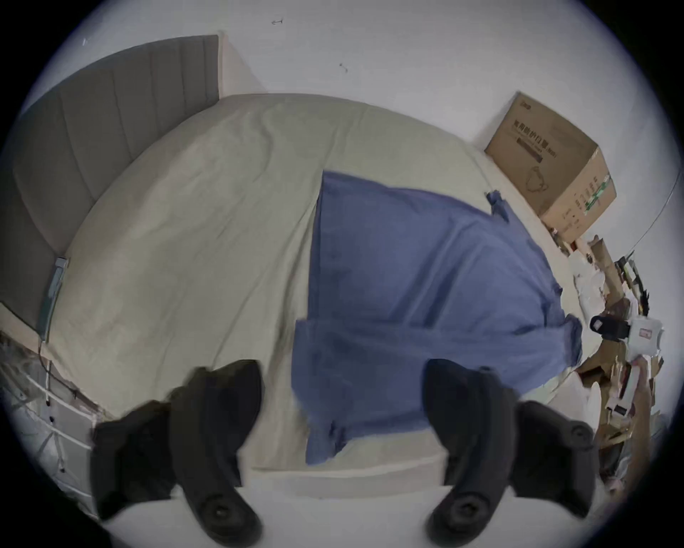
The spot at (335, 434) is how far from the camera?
5.8 inches
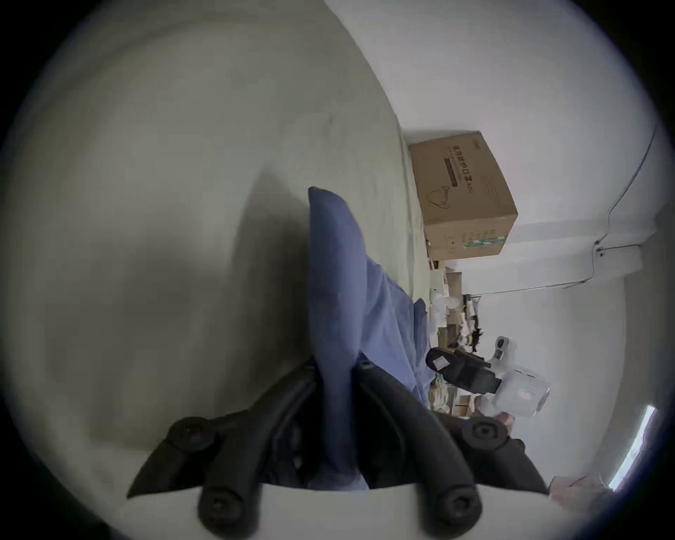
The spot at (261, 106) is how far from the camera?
3.8 inches
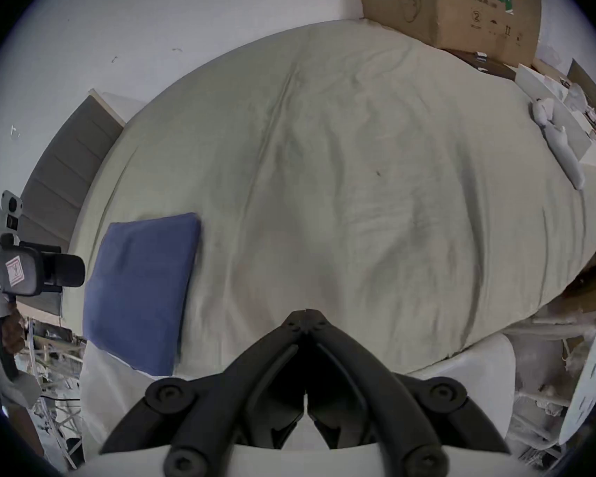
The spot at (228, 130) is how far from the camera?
10.9 inches
